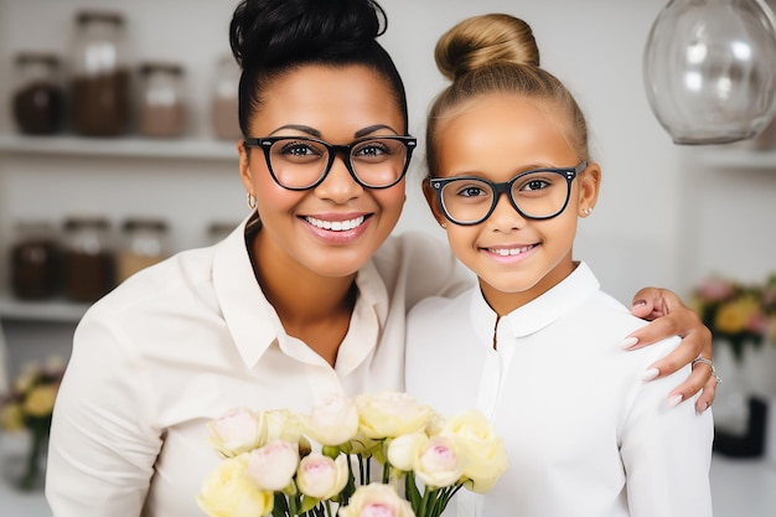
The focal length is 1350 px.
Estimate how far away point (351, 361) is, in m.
1.295
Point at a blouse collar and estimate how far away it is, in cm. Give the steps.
Location: (264, 316)
Opposite edges: (213, 284), (379, 332)
Size in pixels = √((379 − 213)² + (332 − 284)²) = 173 px
Real size ≈ 16.4 cm
Depth = focal length × real size / size in pixels = 1350 × 16.4 / 173 = 128.0 cm
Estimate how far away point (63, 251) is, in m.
2.085
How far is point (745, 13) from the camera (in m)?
1.084
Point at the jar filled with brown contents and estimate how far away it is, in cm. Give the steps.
Location: (99, 76)
Opposite edges: (98, 11), (101, 135)
Size in pixels = √((101 − 98)² + (135 − 11)²) = 124 px
Real size ≈ 18.5 cm
Depth = focal length × real size / size in pixels = 1350 × 18.5 / 124 = 201.4 cm
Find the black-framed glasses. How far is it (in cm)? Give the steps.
Location: (322, 154)
Opposite edges: (246, 145), (409, 159)
Size in pixels = √((409 − 246)² + (159 − 145)²) = 164 px
Real size ≈ 14.5 cm
Depth = focal length × real size / size in pixels = 1350 × 14.5 / 164 = 119.4 cm
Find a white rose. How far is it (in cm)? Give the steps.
Location: (477, 449)
Opposite edges: (464, 413), (492, 486)
Size in pixels = √((492 − 464)² + (486 − 413)²) = 78 px
Real size ≈ 5.7 cm
Depth = focal length × real size / size in pixels = 1350 × 5.7 / 78 = 98.7 cm
